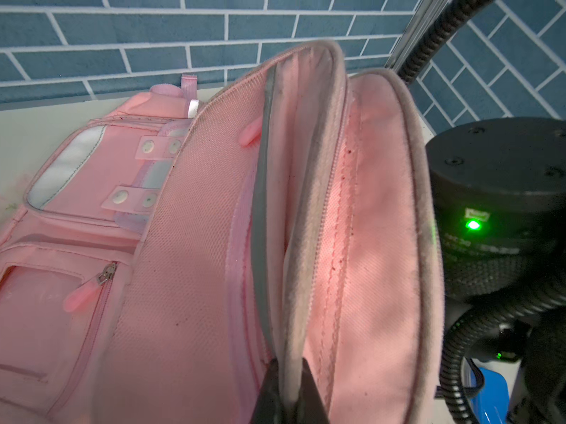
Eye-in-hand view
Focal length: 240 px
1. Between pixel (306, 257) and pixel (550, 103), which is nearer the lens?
Pixel (306, 257).
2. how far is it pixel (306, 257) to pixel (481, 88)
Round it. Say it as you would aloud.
Sixty-one centimetres.
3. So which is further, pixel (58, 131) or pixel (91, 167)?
Pixel (58, 131).
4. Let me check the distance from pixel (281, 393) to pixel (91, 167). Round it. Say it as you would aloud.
Thirty-two centimetres.
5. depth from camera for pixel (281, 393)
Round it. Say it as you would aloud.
Seven centimetres.
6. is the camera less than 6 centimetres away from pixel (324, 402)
No.
